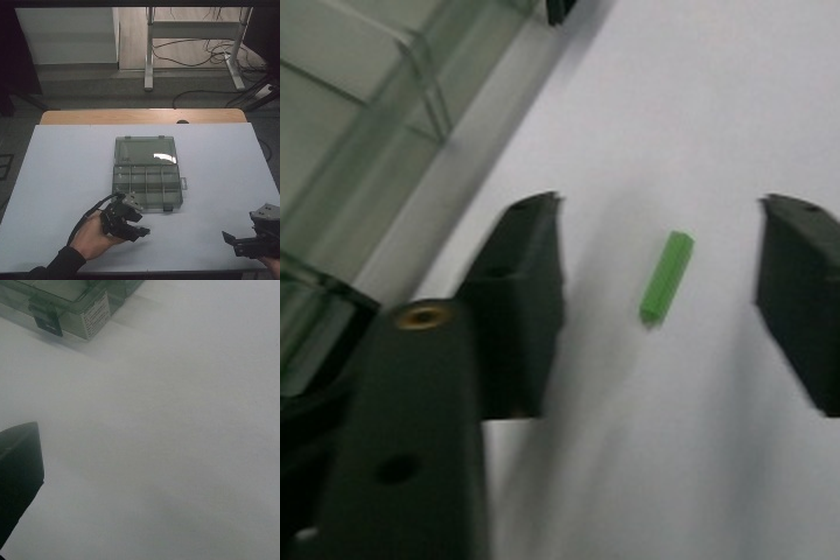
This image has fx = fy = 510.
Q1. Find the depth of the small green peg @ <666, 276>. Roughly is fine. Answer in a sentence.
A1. The scene depth at the small green peg @ <666, 276> is 13 cm.

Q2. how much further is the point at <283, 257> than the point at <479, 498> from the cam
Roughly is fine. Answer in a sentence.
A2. The range offset of the point at <283, 257> beyond the point at <479, 498> is 4 cm.

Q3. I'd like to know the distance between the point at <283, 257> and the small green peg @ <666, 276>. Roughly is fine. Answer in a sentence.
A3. The estimated distance from the small green peg @ <666, 276> to the point at <283, 257> is 8 cm.

